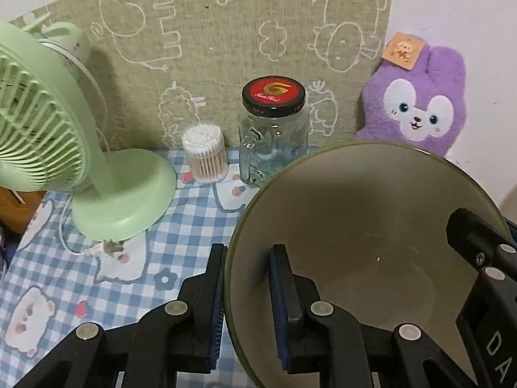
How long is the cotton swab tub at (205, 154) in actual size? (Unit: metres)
0.086 metres
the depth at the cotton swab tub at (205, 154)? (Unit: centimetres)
37.4 centimetres
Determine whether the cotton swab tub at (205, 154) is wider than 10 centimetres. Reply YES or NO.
NO
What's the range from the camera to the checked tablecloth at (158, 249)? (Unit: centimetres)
34.7 centimetres
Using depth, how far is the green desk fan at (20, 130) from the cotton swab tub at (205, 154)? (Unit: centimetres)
23.6 centimetres
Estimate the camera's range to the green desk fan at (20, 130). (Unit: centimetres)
16.9 centimetres
